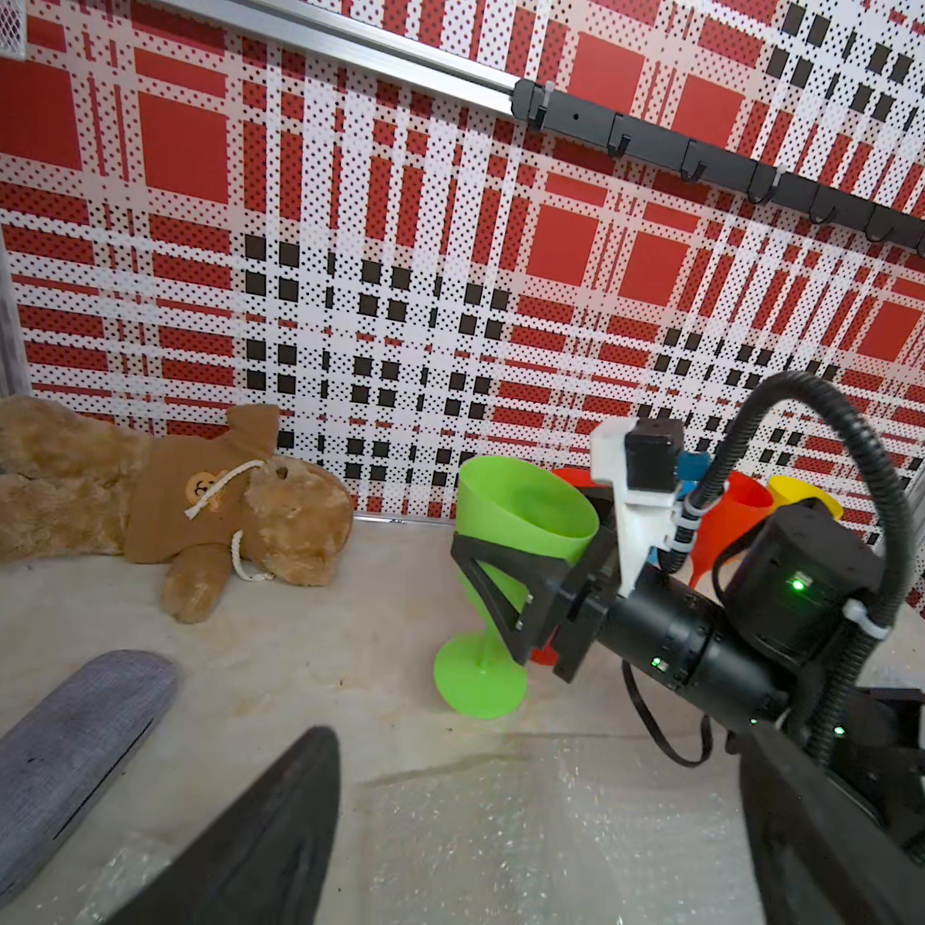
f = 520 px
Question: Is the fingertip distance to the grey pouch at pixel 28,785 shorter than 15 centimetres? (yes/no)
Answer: no

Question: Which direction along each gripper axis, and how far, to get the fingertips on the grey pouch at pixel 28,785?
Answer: 29.3 centimetres left / 20.5 centimetres down / 12.5 centimetres forward

